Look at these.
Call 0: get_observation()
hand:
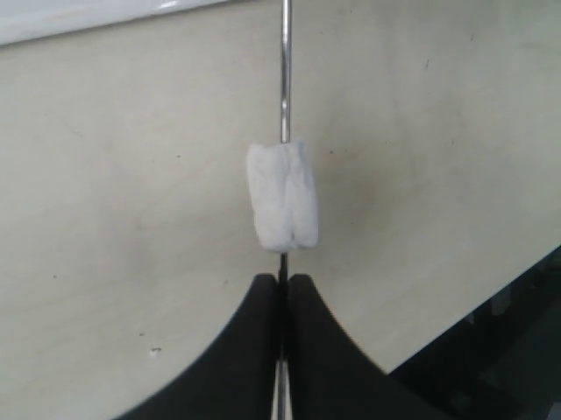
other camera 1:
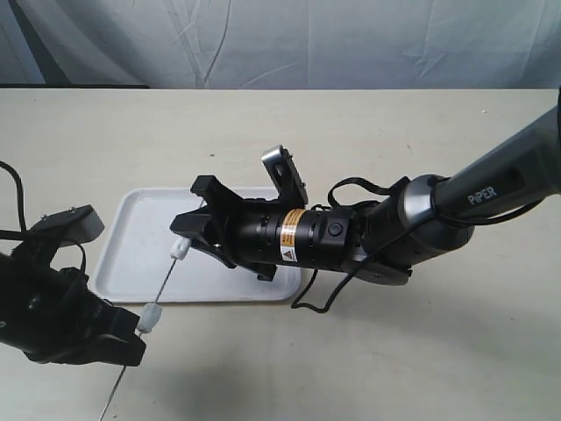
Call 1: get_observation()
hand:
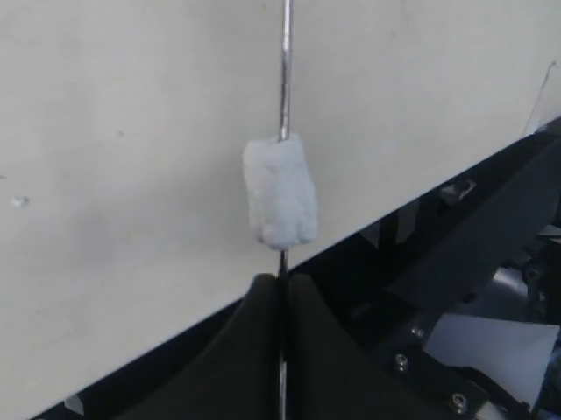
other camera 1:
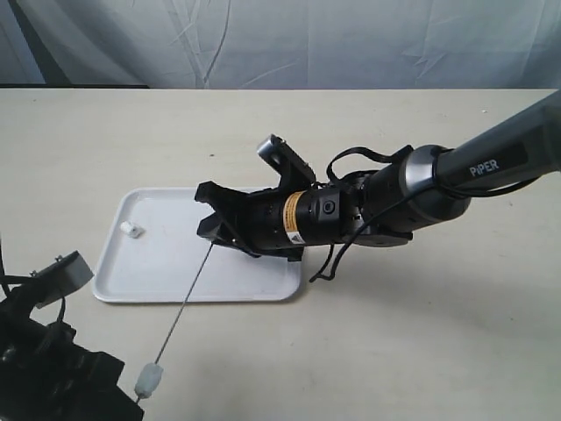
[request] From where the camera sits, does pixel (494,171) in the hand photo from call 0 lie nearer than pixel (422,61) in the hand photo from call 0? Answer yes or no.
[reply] No
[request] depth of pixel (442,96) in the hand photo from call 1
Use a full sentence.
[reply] From the look of it, pixel (442,96) in the hand photo from call 1 is 28.7 cm from the camera.
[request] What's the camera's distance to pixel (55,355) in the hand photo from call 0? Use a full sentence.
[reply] From the lens, pixel (55,355) in the hand photo from call 0 is about 15.8 cm away.
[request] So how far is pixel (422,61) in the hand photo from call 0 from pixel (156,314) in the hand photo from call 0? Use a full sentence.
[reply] The actual distance between pixel (422,61) in the hand photo from call 0 and pixel (156,314) in the hand photo from call 0 is close to 18.6 cm.
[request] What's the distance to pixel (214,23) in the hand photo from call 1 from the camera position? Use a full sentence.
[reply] In camera coordinates, pixel (214,23) in the hand photo from call 1 has a depth of 17.1 cm.
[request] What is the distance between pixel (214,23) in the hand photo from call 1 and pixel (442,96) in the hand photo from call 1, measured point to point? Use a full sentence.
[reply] The vector from pixel (214,23) in the hand photo from call 1 to pixel (442,96) in the hand photo from call 1 has a length of 17.7 cm.
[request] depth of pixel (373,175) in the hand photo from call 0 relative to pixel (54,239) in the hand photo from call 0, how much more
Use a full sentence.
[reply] Measured from the camera, pixel (373,175) in the hand photo from call 0 sits behind pixel (54,239) in the hand photo from call 0 by 7.3 cm.
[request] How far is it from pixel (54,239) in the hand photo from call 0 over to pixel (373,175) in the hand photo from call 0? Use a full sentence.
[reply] A string stretched from pixel (54,239) in the hand photo from call 0 to pixel (373,175) in the hand photo from call 0 would measure 15.0 cm.
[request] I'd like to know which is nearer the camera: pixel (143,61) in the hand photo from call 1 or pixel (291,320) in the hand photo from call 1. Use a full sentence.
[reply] Between pixel (143,61) in the hand photo from call 1 and pixel (291,320) in the hand photo from call 1, the lens is nearest to pixel (291,320) in the hand photo from call 1.
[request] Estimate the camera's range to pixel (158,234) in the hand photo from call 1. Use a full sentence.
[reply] Pixel (158,234) in the hand photo from call 1 appears at a camera distance of 17.7 cm.
